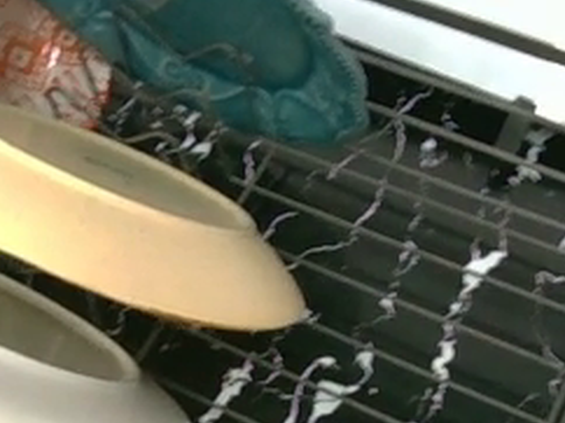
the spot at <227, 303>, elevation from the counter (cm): 13
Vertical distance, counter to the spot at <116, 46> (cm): 5
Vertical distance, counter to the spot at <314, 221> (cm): 0
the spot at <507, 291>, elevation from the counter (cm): 0
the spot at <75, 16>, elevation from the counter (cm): 7
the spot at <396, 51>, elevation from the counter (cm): 4
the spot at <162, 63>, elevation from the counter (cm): 5
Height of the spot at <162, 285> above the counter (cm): 15
